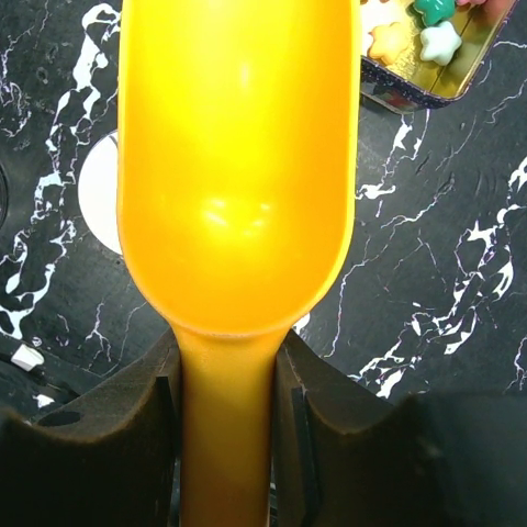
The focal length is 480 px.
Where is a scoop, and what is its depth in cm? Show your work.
Location: (239, 68)
Edge pixels: (127, 261), (341, 263)
Size in the image = √((341 − 127)² + (263 − 261)²) = 214 px
Physical size ≈ 5.1 cm
Distance from the camera = focal length × physical size / size in the image = 480 × 5.1 / 214 = 11.4 cm
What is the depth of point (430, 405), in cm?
3.6
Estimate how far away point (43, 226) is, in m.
0.302
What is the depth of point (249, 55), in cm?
12.4
